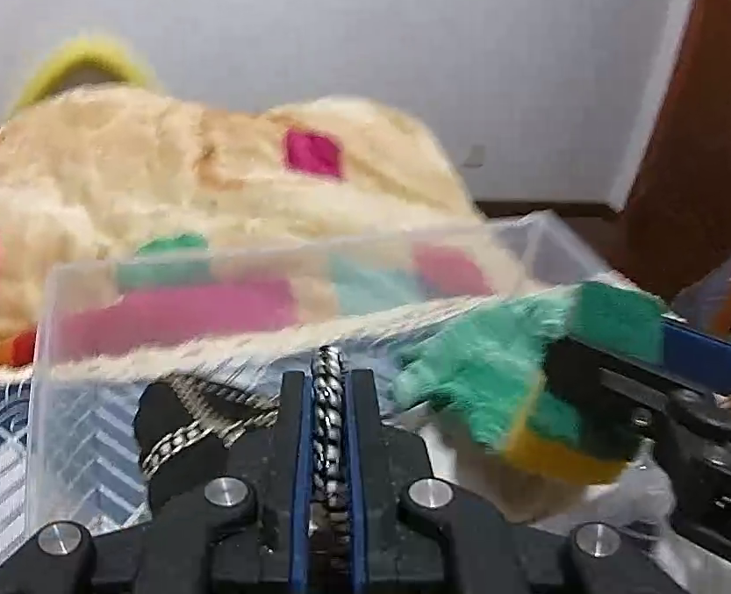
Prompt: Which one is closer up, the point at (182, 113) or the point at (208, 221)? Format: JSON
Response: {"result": "point at (208, 221)"}

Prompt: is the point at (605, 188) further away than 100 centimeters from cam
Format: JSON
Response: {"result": true}

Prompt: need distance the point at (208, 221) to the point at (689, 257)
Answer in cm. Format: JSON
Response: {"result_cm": 204.4}

